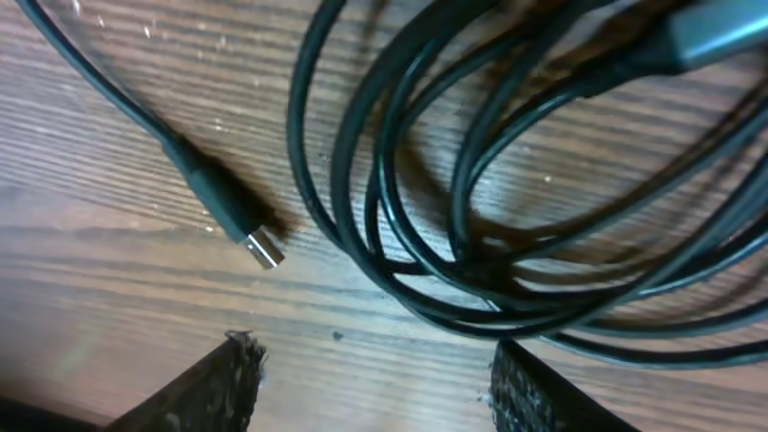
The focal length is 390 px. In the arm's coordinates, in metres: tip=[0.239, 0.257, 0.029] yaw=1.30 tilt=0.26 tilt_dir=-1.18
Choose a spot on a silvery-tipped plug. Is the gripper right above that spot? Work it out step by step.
Silvery-tipped plug: pixel (261, 249)
Spot straight below the gripper: (397, 287)
Offset right in the picture ≈ -0.045 m
Offset up in the picture ≈ 0.003 m
Picture right, in the arm's axes = (cos(yaw), sin(yaw)) = (cos(1.30), sin(1.30)) = (0.267, 0.964)
Picture up, in the arm's axes = (-sin(yaw), cos(yaw)) = (-0.964, 0.267)
Move = offset right · picture right + offset up · picture up = -0.045 · (0.267, 0.964) + 0.003 · (-0.964, 0.267) = (-0.015, -0.043) m
New position = tip + move = (0.239, 0.257) + (-0.015, -0.043) = (0.224, 0.214) m
Distance to move = √((-0.015)² + (-0.043)²) = 0.046 m
Lined up (within 0.02 m)? 0.046 ≥ 0.02, so no
